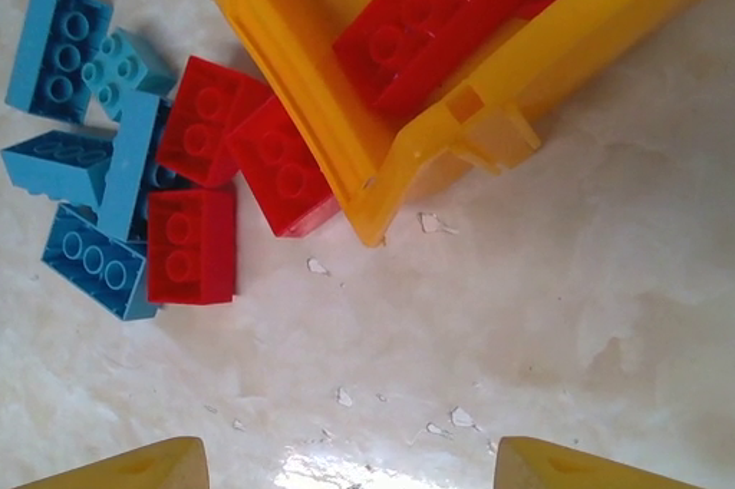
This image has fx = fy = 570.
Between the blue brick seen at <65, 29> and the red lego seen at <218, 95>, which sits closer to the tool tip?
the red lego
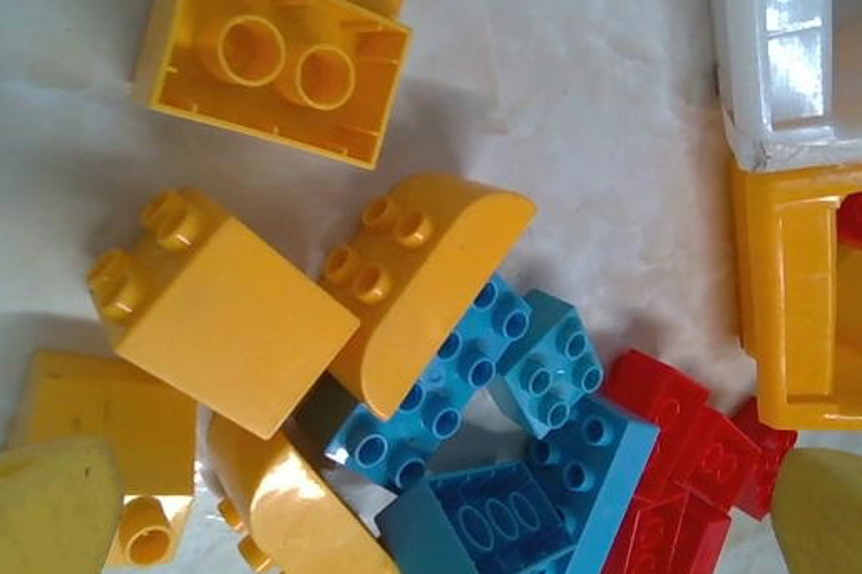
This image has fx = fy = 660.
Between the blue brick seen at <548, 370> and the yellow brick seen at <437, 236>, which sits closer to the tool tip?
the yellow brick
